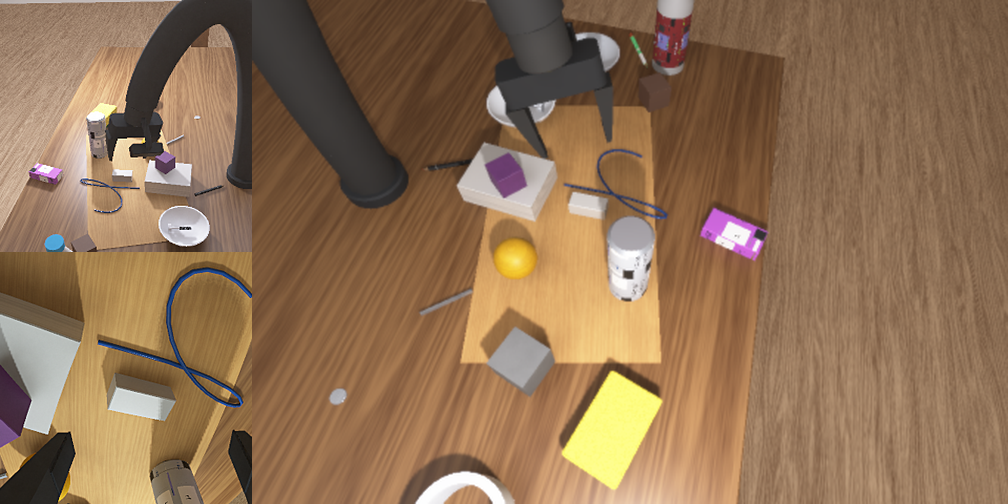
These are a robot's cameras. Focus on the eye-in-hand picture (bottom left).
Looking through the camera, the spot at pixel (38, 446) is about 24.4 centimeters away.
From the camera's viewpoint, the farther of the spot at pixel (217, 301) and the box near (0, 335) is the spot at pixel (217, 301).
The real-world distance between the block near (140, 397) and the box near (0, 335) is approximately 11.6 centimeters.
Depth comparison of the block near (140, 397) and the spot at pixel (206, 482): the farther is the spot at pixel (206, 482).
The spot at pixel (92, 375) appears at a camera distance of 20.6 centimeters.
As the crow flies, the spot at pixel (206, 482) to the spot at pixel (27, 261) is 34.9 centimeters.
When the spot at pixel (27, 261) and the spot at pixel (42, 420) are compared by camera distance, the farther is the spot at pixel (42, 420).
